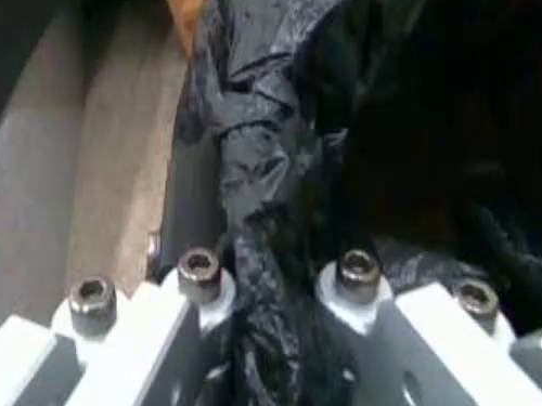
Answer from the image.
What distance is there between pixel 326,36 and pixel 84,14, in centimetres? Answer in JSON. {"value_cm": 110.9}
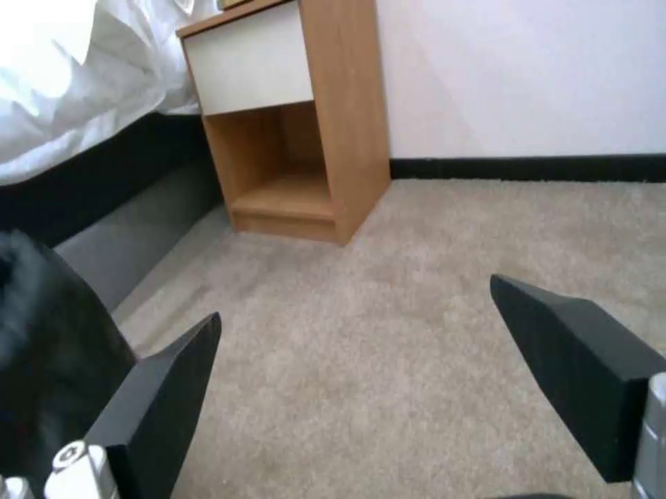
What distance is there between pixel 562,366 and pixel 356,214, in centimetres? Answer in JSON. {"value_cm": 76.8}
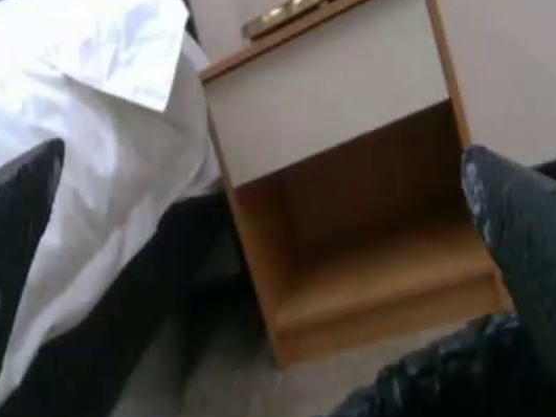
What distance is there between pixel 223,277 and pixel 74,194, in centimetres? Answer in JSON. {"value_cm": 80.7}
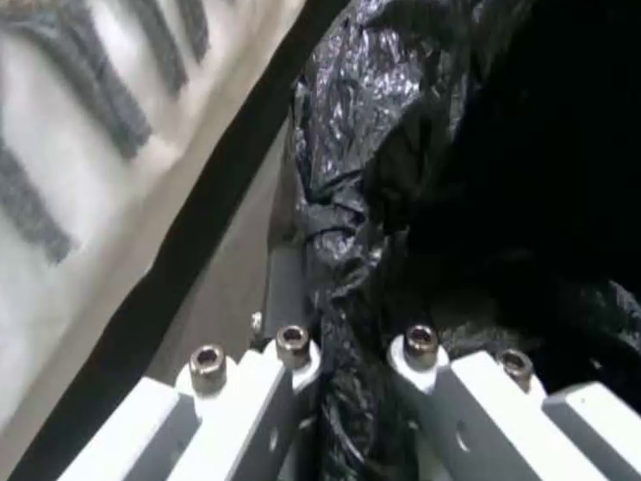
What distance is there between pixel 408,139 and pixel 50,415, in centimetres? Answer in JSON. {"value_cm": 24.3}
